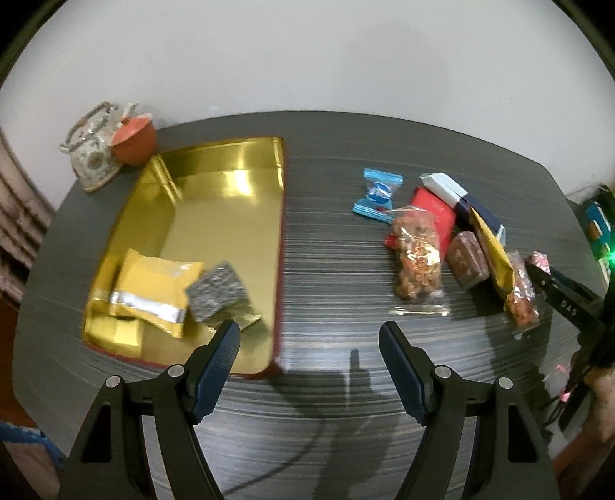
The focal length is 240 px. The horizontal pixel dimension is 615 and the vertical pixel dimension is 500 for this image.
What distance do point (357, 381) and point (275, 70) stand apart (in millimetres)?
438

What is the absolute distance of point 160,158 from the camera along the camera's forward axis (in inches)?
9.26

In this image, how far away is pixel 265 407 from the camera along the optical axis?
0.152 metres

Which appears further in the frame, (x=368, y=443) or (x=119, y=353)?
(x=119, y=353)

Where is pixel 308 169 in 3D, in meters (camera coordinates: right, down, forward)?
(0.000, -0.111, 0.277)

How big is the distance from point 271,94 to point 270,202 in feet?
0.807

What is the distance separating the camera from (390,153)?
30.0cm

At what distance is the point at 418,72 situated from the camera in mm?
275

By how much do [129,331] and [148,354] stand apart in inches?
1.31

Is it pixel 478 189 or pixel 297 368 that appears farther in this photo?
pixel 478 189

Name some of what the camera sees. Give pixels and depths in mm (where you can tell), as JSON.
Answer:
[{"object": "red packet", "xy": [438, 214], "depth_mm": 227}, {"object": "teapot", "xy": [92, 154]}, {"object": "blue twist-wrapped candy", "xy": [378, 194], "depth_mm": 226}, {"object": "grey patterned square", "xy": [216, 292], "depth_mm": 135}, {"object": "open gold tin", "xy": [230, 185], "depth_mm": 262}, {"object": "silver strip", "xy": [148, 307], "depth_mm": 164}]

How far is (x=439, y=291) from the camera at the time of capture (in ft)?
0.598

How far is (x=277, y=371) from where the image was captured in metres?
0.167

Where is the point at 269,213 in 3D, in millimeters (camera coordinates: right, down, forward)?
(-40, -48, 240)

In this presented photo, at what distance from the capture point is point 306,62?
0.937 feet

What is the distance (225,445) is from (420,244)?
23.2cm

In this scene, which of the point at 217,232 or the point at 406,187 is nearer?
the point at 217,232

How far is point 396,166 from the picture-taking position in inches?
11.24
